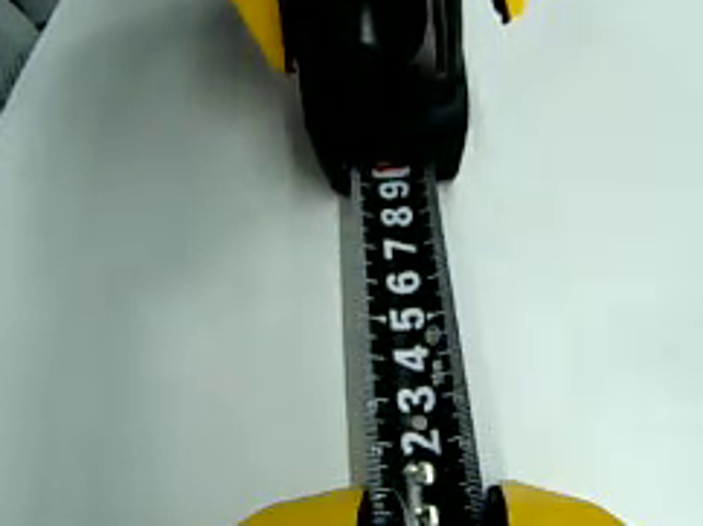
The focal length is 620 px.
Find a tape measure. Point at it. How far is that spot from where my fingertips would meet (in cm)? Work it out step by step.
Where the fingertips would meet: pixel (450, 462), depth ≈ 12.5 cm
Tape measure: pixel (419, 469), depth ≈ 11.7 cm
Ahead = object depth - fingertip depth = 11.7 - 12.5 = -0.8 cm
Right of the fingertips ≈ -0.7 cm
Down from the fingertips ≈ -0.3 cm
Straight-line distance = √(ahead² + right² + down²) = √((-0.8)² + (-0.7)² + (-0.3)²) = 1.1 cm
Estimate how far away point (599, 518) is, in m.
0.085
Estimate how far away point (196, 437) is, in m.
0.136
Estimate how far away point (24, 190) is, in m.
0.188
